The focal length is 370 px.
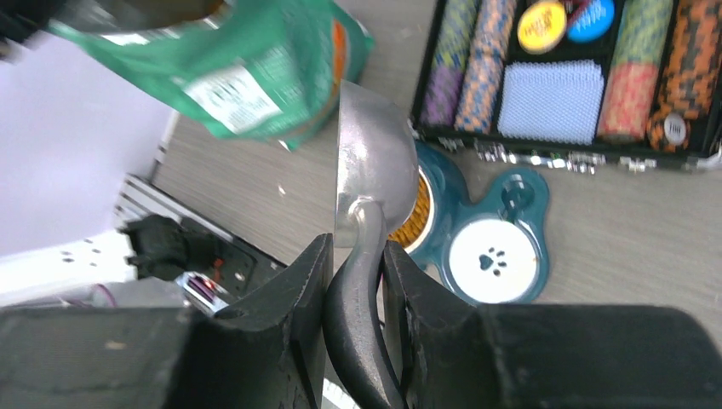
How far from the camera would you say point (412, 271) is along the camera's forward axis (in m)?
0.106

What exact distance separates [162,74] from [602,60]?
41.6cm

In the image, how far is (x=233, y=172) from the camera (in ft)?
2.102

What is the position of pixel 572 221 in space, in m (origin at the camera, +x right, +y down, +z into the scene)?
(0.226, 0.017, 0.394)

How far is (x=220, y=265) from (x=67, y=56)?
442mm

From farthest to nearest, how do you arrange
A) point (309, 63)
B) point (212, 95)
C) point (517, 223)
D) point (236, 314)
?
point (517, 223)
point (309, 63)
point (212, 95)
point (236, 314)

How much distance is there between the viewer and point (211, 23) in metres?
0.236

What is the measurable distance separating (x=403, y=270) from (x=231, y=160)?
0.601 metres

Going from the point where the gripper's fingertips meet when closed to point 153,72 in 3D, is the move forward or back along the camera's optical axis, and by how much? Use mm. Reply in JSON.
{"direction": "forward", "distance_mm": 116}

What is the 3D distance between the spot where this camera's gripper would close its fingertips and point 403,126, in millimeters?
69

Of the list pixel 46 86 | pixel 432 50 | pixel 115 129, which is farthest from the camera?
pixel 115 129

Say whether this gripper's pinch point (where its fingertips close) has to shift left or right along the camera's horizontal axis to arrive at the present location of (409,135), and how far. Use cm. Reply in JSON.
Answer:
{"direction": "right", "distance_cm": 2.7}

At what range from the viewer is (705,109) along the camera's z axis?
32.6 cm

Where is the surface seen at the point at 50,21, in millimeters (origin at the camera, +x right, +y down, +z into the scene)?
(-202, -119, 236)

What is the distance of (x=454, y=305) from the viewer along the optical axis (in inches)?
3.20

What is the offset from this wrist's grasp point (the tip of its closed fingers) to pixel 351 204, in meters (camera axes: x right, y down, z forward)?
(-0.002, -0.018, 0.011)

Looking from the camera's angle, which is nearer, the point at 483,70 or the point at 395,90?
the point at 483,70

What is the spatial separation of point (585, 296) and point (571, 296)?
0.013m

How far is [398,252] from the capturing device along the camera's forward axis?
12.6 centimetres

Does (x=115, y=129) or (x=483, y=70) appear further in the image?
(x=115, y=129)

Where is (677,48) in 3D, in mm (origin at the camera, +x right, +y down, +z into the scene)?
(293, -146, 340)

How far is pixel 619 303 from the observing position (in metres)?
0.365

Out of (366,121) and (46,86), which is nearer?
(366,121)

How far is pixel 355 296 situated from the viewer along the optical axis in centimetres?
10.7

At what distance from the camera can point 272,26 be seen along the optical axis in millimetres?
283

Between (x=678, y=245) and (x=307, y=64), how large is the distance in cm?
39.5

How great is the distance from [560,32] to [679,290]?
11.33 inches
